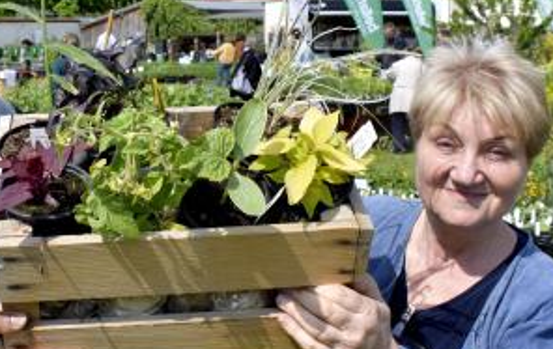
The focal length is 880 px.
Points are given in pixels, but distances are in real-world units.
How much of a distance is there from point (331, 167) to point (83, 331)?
47 cm

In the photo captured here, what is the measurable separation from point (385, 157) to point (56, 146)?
9854 millimetres

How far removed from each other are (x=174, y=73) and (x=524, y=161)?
23.0 m

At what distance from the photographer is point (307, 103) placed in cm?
169

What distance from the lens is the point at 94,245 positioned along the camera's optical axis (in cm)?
130

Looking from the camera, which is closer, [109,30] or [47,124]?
[47,124]

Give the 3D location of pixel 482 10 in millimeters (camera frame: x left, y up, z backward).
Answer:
(-2691, 2170, -11998)

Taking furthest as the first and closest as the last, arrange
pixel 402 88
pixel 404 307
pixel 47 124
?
pixel 402 88 > pixel 404 307 > pixel 47 124

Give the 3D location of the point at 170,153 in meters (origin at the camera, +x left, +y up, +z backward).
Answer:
(0.16, 0.03, -1.35)

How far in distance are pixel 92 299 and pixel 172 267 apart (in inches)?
5.9

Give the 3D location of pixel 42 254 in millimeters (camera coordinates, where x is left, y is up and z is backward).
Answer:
(353, -122, -1291)

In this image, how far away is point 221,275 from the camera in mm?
1369

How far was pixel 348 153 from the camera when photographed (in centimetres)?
145

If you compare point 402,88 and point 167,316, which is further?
point 402,88

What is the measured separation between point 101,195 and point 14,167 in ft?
0.50

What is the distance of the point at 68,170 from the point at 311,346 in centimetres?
48

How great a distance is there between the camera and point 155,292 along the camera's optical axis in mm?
1357

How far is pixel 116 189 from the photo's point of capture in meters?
1.29

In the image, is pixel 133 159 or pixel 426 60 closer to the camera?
pixel 133 159

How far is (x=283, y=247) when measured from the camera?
1.38 m

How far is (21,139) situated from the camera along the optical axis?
1.62 meters

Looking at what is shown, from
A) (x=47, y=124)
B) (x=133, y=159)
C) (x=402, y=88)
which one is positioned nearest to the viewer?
(x=133, y=159)

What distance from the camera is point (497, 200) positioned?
5.73 feet
